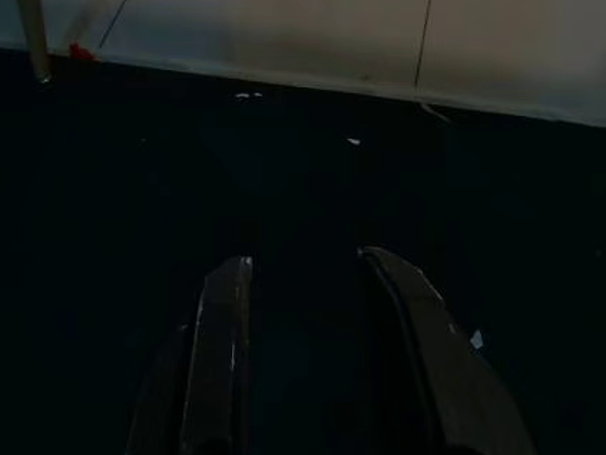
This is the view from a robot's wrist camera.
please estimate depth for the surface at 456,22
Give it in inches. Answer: 39.8
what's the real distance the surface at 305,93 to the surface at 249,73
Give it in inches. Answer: 4.1
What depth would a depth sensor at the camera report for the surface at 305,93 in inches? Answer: 37.0
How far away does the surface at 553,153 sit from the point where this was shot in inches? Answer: 34.8
